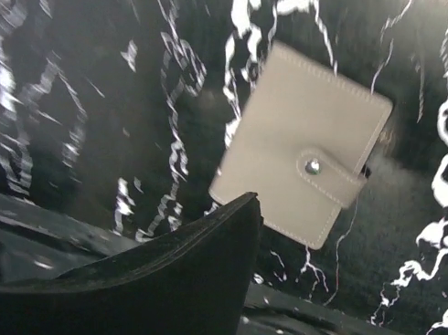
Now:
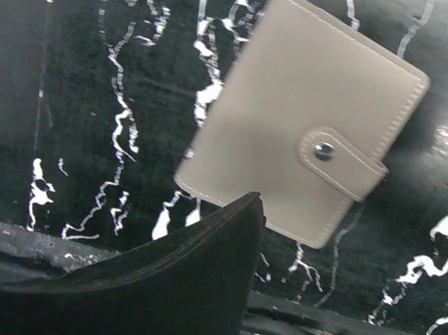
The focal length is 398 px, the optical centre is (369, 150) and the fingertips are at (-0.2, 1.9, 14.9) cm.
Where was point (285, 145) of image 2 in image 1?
[284, 163]
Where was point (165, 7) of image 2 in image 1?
[203, 67]
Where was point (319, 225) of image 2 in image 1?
[317, 229]
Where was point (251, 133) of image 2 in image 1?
[260, 155]
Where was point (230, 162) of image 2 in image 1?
[247, 177]
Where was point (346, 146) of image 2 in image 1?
[329, 162]
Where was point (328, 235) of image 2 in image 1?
[325, 239]
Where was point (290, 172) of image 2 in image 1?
[289, 185]
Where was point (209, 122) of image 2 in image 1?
[232, 148]
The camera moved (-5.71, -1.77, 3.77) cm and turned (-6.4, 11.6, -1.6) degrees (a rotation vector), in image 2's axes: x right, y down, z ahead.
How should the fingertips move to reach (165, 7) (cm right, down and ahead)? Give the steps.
Same point in image 1: (203, 67)
Lens distortion: small
Without the rotation = (203, 67) rotated by (6.4, -11.6, 1.6) degrees = (94, 0)
Shift in x = 94 - 165 = -71 px
Pixels from centre = 94 - 369 = -275 px
Depth = (focal length * move right - pixels from centre * move ahead) / shift = (398 * (-5.71) - (-275) * 3.77) / (-71) = (-2272.58 - (-1036.75)) / (-71) = -1235.83 / (-71) = 17.4 cm
Right of the camera: about -9.1 cm
Down from the camera: about -6.3 cm
From the fingertips = (right, down, depth) - fingertips = (-9.1, -6.3, 17.4) - (-0.2, 1.9, 14.9) = (-8.9, -8.2, 2.5) cm
Between the fingers? no
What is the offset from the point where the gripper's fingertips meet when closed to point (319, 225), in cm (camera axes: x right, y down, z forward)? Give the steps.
Same point in image 1: (317, 229)
Lens distortion: small
Without the rotation = (317, 229) rotated by (6.4, -11.6, 1.6) degrees = (231, 184)
Shift in x = 231 - 319 = -88 px
Pixels from centre = 231 - 369 = -138 px
Depth = (focal length * move right - pixels from centre * move ahead) / shift = (398 * (-5.71) - (-138) * 3.77) / (-88) = (-2272.58 - (-520.26)) / (-88) = -1752.32 / (-88) = 19.9 cm
Right of the camera = (x - centre x) * depth / focal length = (319 - 369) * 19.9 / 398 = -2.5 cm
Down from the camera = (y - centre y) * depth / focal length = (225 - 150) * 19.9 / 398 = 3.8 cm
From the fingertips = (right, down, depth) - fingertips = (-2.5, 3.8, 19.9) - (-0.2, 1.9, 14.9) = (-2.3, 1.9, 5.0) cm
Between the fingers? no
